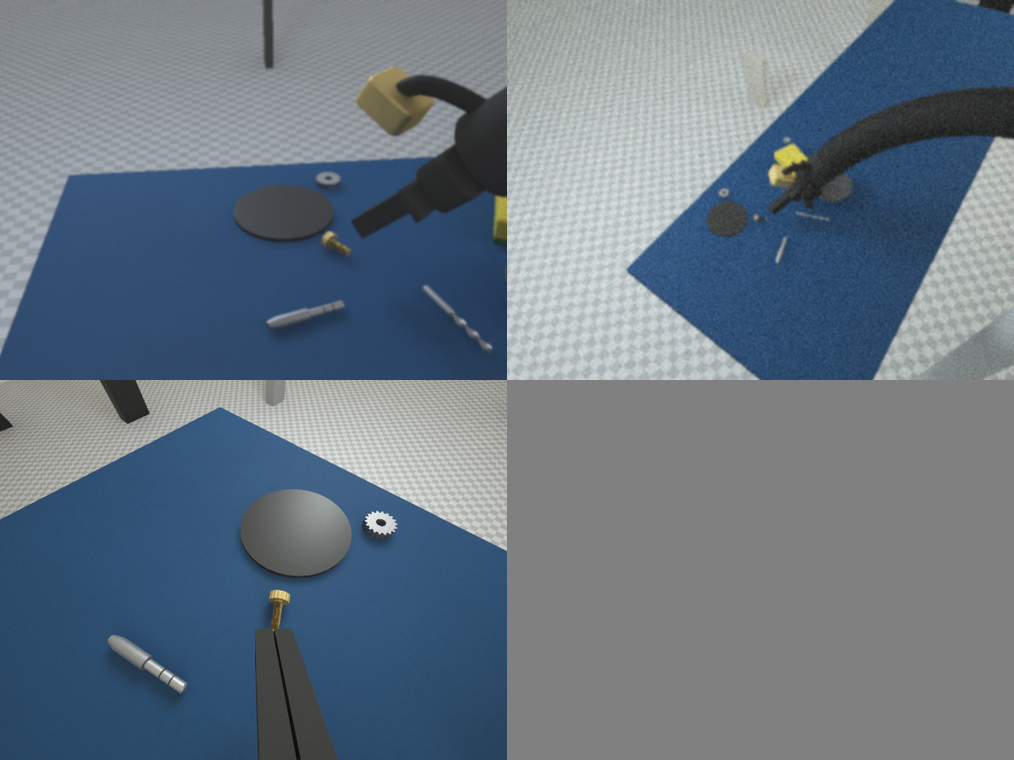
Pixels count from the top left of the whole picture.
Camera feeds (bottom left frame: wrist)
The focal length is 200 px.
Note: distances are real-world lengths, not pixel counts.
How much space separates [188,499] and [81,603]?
12.6cm

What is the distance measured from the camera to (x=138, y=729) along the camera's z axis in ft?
0.39

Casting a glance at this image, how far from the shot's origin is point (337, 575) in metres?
0.16

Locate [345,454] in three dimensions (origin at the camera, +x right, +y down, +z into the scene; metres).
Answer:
(0.699, -0.886, 1.563)

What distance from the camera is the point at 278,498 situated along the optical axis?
0.640ft

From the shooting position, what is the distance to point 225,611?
5.87 inches

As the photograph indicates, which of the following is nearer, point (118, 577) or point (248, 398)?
point (118, 577)

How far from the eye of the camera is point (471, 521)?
1.21 metres

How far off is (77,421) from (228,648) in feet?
9.57

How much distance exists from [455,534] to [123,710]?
0.28 meters

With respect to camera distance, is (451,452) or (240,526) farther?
(451,452)

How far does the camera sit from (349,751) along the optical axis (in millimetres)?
109

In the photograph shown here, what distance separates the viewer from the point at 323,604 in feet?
0.49

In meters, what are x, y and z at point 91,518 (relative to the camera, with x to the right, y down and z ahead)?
(-0.158, -0.050, 0.199)

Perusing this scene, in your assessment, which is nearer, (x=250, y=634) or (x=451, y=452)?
(x=250, y=634)

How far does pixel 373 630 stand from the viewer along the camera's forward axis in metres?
0.14

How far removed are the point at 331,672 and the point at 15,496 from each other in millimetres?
2352
